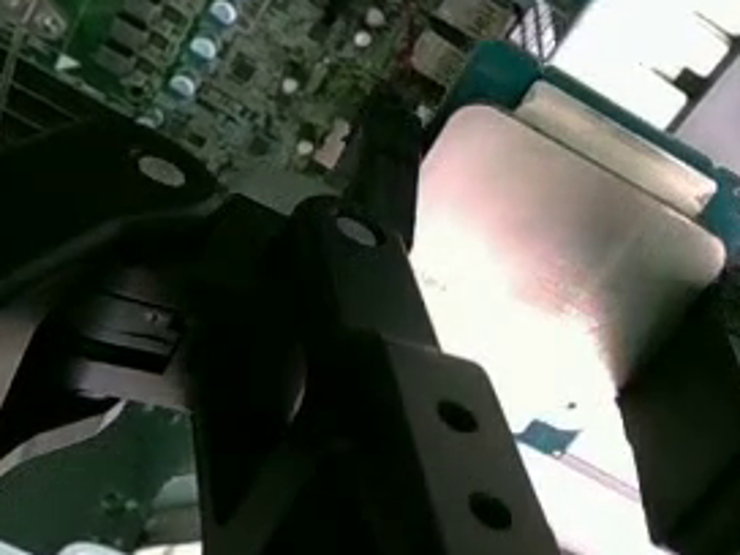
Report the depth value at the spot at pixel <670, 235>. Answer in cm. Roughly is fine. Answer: 14 cm.
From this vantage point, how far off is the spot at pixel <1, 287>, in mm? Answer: 87 mm.
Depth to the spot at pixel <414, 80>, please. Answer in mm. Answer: 336 mm.
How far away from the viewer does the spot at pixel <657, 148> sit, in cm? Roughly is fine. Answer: 13 cm.
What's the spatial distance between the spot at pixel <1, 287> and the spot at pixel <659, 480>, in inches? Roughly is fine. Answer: 3 in.
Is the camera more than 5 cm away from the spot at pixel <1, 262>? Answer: Yes.
